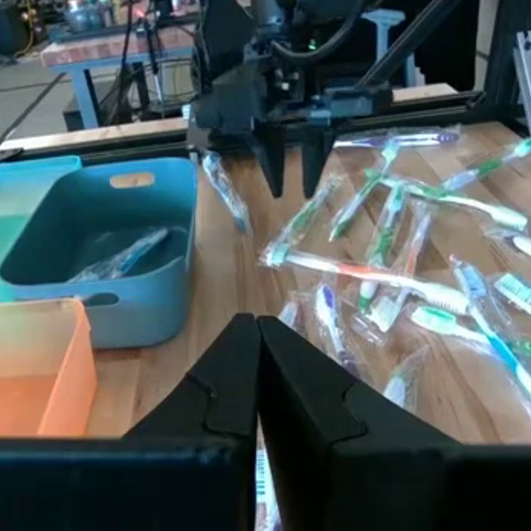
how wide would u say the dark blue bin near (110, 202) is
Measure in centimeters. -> 17.2
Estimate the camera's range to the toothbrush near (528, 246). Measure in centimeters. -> 42.5
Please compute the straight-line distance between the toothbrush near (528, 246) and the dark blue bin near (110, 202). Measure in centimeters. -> 39.9
